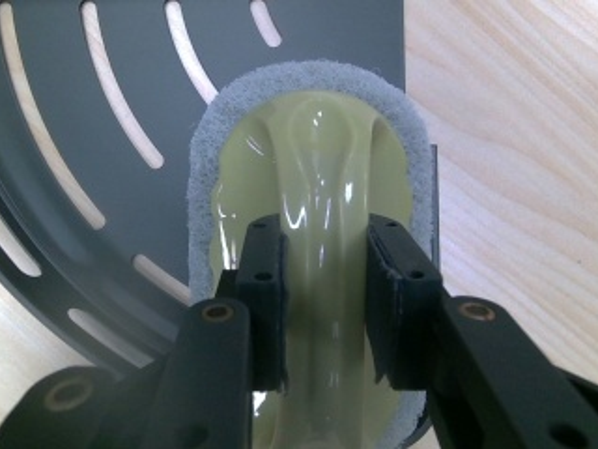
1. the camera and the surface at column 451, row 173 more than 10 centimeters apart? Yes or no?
yes
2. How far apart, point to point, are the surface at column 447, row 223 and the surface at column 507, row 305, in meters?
0.051
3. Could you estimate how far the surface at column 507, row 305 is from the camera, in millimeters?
203
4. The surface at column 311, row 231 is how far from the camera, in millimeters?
95
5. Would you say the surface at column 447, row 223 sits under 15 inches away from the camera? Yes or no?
yes
